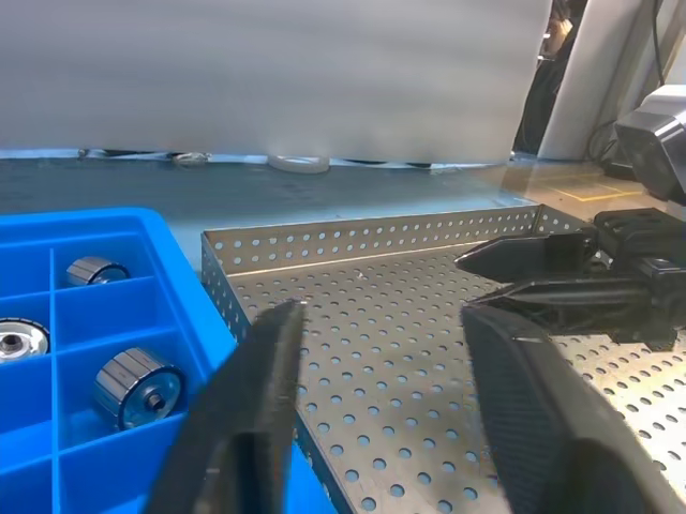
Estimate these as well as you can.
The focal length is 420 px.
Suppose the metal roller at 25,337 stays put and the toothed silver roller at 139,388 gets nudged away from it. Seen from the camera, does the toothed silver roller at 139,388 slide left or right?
right

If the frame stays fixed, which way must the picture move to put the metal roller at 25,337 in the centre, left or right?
right

